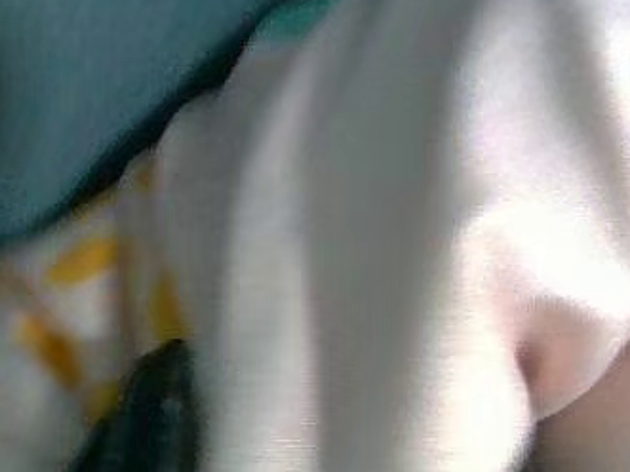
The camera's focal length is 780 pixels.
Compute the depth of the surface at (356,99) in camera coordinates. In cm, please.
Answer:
9.8
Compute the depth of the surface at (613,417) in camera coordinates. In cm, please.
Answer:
7.9
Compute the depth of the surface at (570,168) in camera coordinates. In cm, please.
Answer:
7.3
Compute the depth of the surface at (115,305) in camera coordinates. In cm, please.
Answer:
12.3
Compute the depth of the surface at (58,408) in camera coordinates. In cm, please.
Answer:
10.7
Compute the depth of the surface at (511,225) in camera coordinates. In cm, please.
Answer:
7.2
